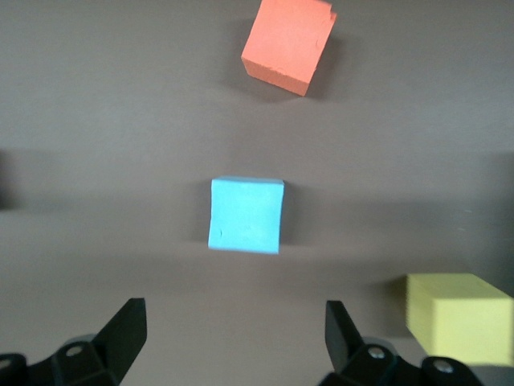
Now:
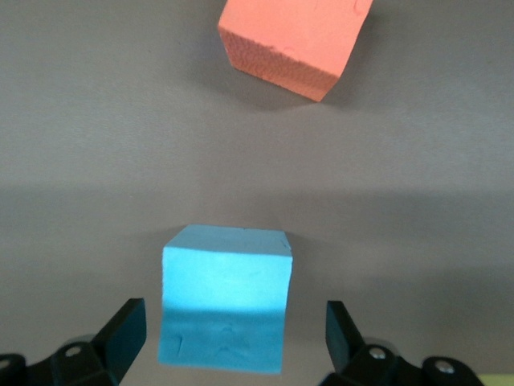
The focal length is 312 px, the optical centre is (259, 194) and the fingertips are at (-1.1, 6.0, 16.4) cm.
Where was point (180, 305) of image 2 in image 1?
[221, 214]
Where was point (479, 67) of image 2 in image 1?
[407, 72]
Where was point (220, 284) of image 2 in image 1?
[243, 201]
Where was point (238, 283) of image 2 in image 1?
[253, 200]
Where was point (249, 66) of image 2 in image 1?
[259, 75]
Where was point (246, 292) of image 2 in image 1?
[258, 206]
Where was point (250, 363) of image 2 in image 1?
[259, 246]
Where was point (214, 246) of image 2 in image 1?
[239, 180]
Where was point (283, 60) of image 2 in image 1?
[277, 74]
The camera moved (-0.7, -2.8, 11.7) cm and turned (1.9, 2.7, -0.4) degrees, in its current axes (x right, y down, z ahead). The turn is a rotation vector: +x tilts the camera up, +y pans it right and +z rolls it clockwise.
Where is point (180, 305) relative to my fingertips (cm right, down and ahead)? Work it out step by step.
Match in image 1: (221, 214)
Lens distortion: small
With the camera's turn undone = (221, 214) rotated by (-1.9, -2.7, 0.4) degrees = (206, 224)
Parallax in y = 224 - 305 = -81 px
Pixels from centre = 224 - 194 = 30 px
Depth = (focal length · move down - pixels from centre · move ahead) / parallax = (312 · (-2.8) - 30 · 11.7) / (-81) = (-873.6 - 351) / (-81) = -1224.6 / (-81) = 15.1 cm
Right of the camera = (x - centre x) · depth / focal length = (180 - 259) · 15.1 / 312 = -3.8 cm
Down from the camera = (y - centre y) · depth / focal length = (305 - 194) · 15.1 / 312 = 5.4 cm
From the fingertips = (right, down, depth) - fingertips = (-3.8, 5.4, 15.1) - (-1.1, 6.0, 16.4) = (-2.7, -0.6, -1.3) cm
Would closing now pinch that exact spot? maybe
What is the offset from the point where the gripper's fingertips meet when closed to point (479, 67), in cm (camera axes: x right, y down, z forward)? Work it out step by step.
Match in image 1: (407, 72)
Lens distortion: small
With the camera's turn undone = (407, 72) rotated by (-1.9, -2.7, 0.4) degrees = (388, 87)
Parallax in x = 388 - 479 = -91 px
Pixels from centre = 388 - 259 = 129 px
Depth = (focal length · move right - pixels from centre · move ahead) / parallax = (312 · (-0.7) - 129 · 11.7) / (-91) = (-218.4 - 1509.3) / (-91) = -1727.7 / (-91) = 19.0 cm
Right of the camera ≈ 13.6 cm
Down from the camera ≈ -7.8 cm
From the fingertips = (right, down, depth) - fingertips = (13.6, -7.8, 19.0) - (-1.1, 6.0, 16.4) = (14.7, -13.8, 2.6) cm
Would closing now pinch that exact spot? no
